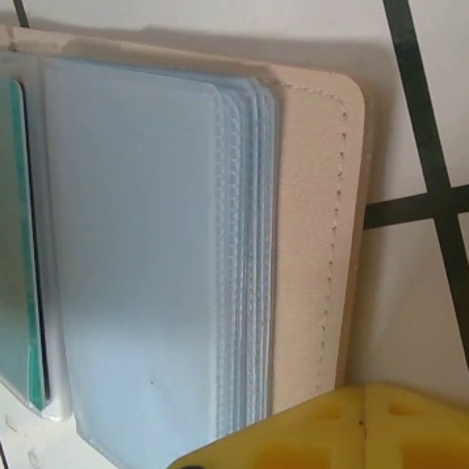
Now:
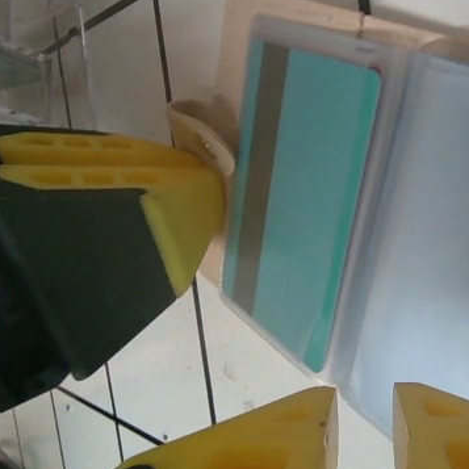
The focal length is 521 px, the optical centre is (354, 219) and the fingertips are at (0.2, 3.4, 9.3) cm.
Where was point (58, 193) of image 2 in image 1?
out of view
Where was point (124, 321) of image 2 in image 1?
out of view
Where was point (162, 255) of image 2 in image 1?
out of view
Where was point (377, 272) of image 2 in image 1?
[64, 289]
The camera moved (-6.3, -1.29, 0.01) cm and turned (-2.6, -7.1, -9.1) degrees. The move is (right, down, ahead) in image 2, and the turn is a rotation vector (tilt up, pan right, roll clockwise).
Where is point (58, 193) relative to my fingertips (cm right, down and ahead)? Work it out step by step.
Match in image 1: out of view, so can't triangulate
Estimated depth: about 12.8 cm
Right of the camera = (x - centre x) * depth / focal length = (58 - 354) * 12.8 / 521 = -7.3 cm
Down from the camera = (y - centre y) * depth / focal length = (193 - 219) * 12.8 / 521 = -0.6 cm
From the fingertips = (right, down, depth) - fingertips = (-7.3, -0.6, 12.8) - (0.2, 3.4, 9.3) = (-7.5, -4.0, 3.5) cm
Would closing now pinch that exact spot? no
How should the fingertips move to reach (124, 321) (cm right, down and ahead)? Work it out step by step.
Match in image 1: out of view, so can't triangulate
Estimated depth: about 14.5 cm
Right of the camera = (x - centre x) * depth / focal length = (124 - 354) * 14.5 / 521 = -6.4 cm
Down from the camera = (y - centre y) * depth / focal length = (321 - 219) * 14.5 / 521 = 2.8 cm
From the fingertips = (right, down, depth) - fingertips = (-6.4, 2.8, 14.5) - (0.2, 3.4, 9.3) = (-6.6, -0.6, 5.2) cm
Would closing now pinch that exact spot? no
